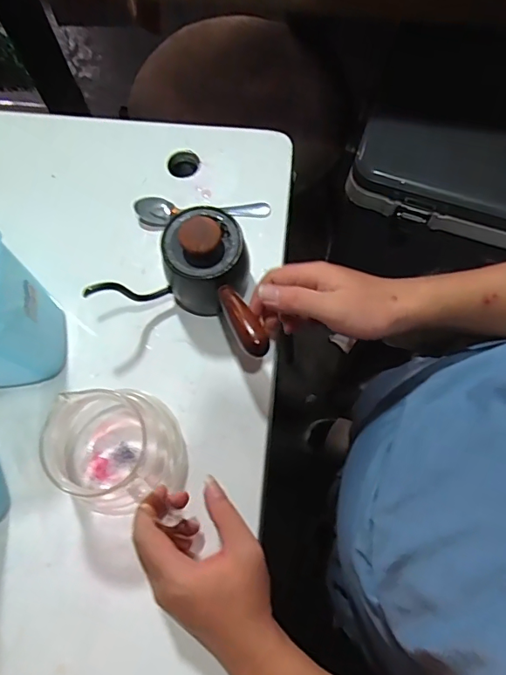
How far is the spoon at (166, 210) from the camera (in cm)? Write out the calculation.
Edge pixels: (135, 212), (271, 212)
Actual size parallel to the image plane ≈ 14.2 cm
Size in pixels = 271 − 135 = 136 px
Focal length ≈ 490 px
Distance from the camera = focal length × actual size ÷ size in pixels = 490 × 14.2 ÷ 136 = 51.2 cm
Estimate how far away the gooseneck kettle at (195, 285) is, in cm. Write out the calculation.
Edge pixels: (85, 288), (267, 353)
Actual size parallel to the image plane ≈ 17.3 cm
Size in pixels = √((267 − 85)² + (353 − 288)²) = 193 px
Distance from the camera = focal length × actual size ÷ size in pixels = 490 × 17.3 ÷ 193 = 43.9 cm
